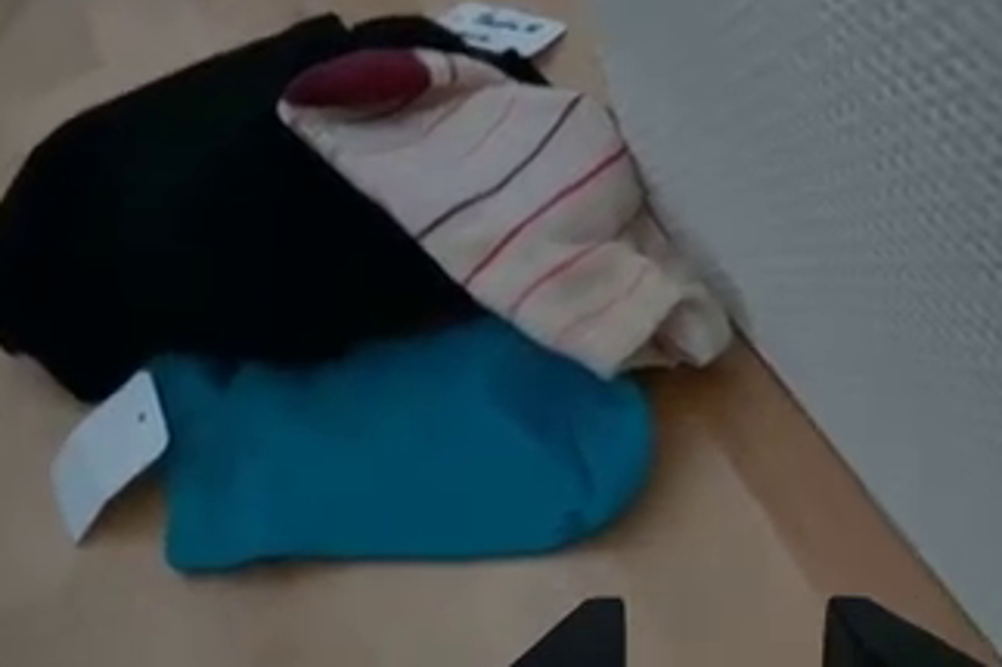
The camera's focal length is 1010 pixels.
Input: length the teal garment at <438, 451> please
Measure in cm. A rough figure will do.
Output: approx. 15cm
Input: Measure the teal garment at <438, 451> to the pink garment at <485, 156>, straight line. Measure in cm. A rough figure will do.
Output: approx. 9cm
